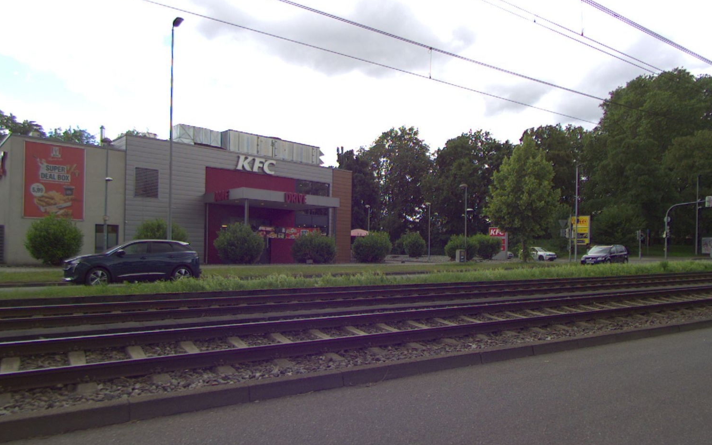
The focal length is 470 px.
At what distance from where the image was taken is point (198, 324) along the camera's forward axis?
702cm

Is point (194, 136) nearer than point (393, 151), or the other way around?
point (194, 136)

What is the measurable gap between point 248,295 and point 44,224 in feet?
50.3

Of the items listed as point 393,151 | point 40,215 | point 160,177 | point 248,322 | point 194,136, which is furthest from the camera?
point 393,151

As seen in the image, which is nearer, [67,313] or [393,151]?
[67,313]

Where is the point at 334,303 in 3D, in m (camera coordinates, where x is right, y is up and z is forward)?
(-0.47, -1.68, 10.01)

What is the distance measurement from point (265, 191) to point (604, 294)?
2120 cm

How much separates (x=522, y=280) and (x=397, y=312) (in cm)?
937

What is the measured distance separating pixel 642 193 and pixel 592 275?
167ft

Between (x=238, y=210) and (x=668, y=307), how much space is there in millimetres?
28081

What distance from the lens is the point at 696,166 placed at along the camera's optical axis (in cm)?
6519

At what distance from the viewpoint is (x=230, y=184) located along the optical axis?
1317 inches

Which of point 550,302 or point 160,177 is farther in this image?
point 160,177

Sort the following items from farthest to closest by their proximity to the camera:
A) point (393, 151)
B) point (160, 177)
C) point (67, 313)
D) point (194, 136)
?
point (393, 151)
point (194, 136)
point (160, 177)
point (67, 313)

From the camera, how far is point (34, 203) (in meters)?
24.8

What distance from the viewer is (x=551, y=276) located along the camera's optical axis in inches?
730

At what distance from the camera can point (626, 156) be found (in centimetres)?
6864

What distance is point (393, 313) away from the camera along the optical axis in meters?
8.34

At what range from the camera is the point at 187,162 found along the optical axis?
102ft

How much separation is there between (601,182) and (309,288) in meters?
64.1

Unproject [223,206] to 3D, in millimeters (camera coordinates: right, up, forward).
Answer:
(-9539, 1090, 33082)

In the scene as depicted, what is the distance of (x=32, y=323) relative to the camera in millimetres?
6781

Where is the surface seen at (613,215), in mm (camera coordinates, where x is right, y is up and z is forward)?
(30719, 742, 58875)
